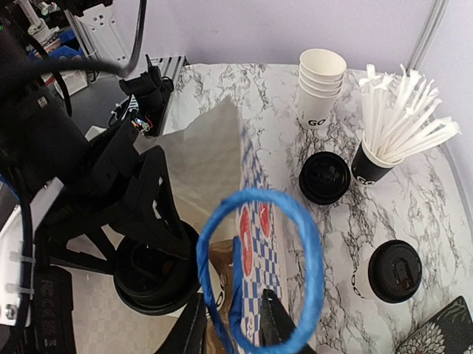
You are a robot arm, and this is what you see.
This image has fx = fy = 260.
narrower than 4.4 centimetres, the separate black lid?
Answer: No.
